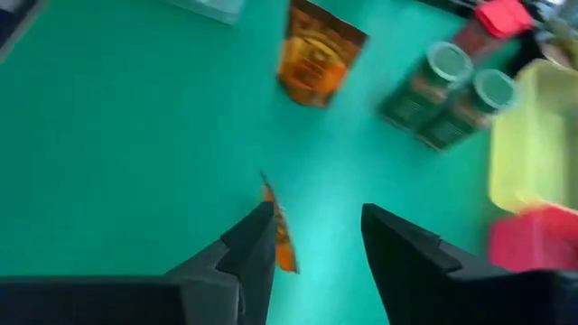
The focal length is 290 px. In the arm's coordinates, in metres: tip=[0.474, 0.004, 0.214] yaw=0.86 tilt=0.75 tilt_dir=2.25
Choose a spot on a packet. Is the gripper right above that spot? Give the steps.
Packet: pixel (323, 41)
Going straight down, the gripper lands at: (270, 255)
Error right in the image ≈ 0.034 m
Error up in the image ≈ 0.181 m
Image right, in the arm's axes = (cos(yaw), sin(yaw)) = (cos(0.86), sin(0.86)) = (0.652, 0.758)
Image up, in the arm's axes = (-sin(yaw), cos(yaw)) = (-0.758, 0.652)
Move = error right × image right + error up × image up = 0.034 × (0.652, 0.758) + 0.181 × (-0.758, 0.652) = (-0.115, 0.144) m
Goal = tip + move = (0.474, 0.004) + (-0.115, 0.144) = (0.359, 0.148) m
Distance to move = √((-0.115)² + 0.144²) = 0.184 m
Lined up (within 0.02 m)? 0.184 ≥ 0.02, so no
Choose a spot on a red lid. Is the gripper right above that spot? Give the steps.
Red lid: pixel (502, 14)
Going straight down, the gripper lands at: (270, 255)
Error right in the image ≈ 0.252 m
Error up in the image ≈ 0.262 m
Image right, in the arm's axes = (cos(yaw), sin(yaw)) = (cos(0.86), sin(0.86)) = (0.652, 0.758)
Image up, in the arm's axes = (-sin(yaw), cos(yaw)) = (-0.758, 0.652)
Move = error right × image right + error up × image up = 0.252 × (0.652, 0.758) + 0.262 × (-0.758, 0.652) = (-0.034, 0.362) m
Goal = tip + move = (0.474, 0.004) + (-0.034, 0.362) = (0.440, 0.366) m
Distance to move = √((-0.034)² + 0.362²) = 0.364 m
Lined up (within 0.02 m)? 0.364 ≥ 0.02, so no
